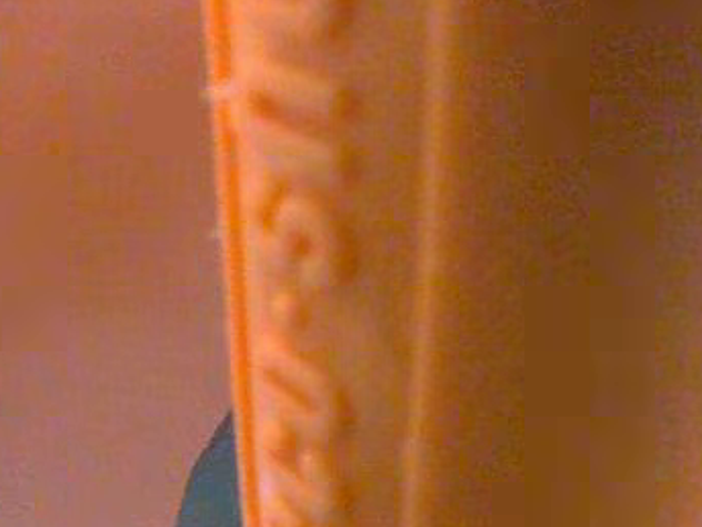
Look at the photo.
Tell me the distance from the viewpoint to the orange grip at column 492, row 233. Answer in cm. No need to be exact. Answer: 5 centimeters
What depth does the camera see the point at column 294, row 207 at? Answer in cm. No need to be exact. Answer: 6 centimeters
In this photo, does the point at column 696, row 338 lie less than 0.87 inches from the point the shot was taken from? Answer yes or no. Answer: no
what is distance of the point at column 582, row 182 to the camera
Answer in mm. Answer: 50 millimeters
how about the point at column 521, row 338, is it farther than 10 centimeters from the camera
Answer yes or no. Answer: no
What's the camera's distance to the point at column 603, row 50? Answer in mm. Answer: 46 millimeters
